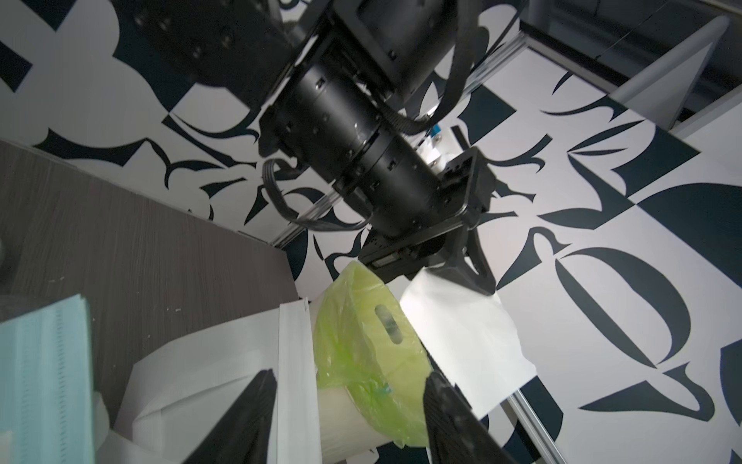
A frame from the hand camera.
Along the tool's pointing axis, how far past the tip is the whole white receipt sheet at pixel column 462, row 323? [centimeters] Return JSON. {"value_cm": 6.8}
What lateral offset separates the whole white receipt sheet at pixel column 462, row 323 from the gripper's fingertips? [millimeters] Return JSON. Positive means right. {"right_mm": 69}
